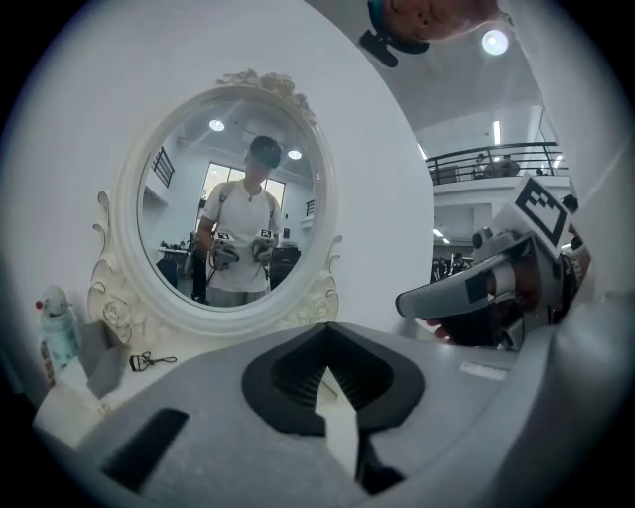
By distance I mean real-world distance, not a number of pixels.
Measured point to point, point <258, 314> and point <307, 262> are 7 in apart.
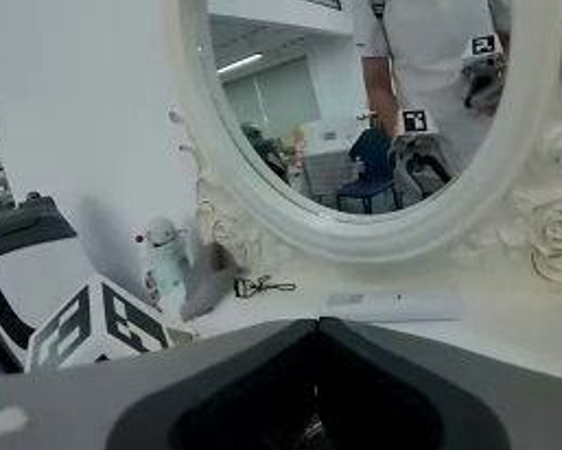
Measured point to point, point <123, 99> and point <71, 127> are 13 in apart.
